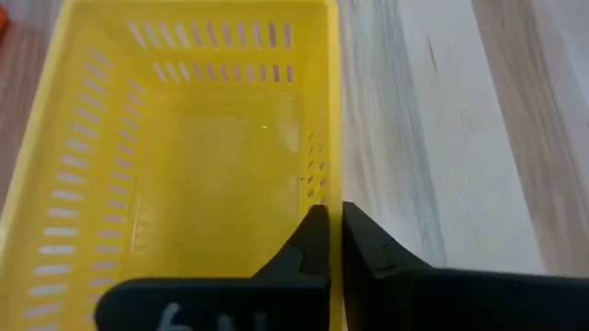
1. Is it pixel (331, 161) or the yellow basket at (185, 175) that's closer to the camera?
Pixel (331, 161), I think.
2. Check which of pixel (320, 179) and pixel (201, 259) is farther from the camera.
pixel (201, 259)
3. Is it the case that pixel (559, 61) is closer to the camera than pixel (33, 153)? (yes/no)
No
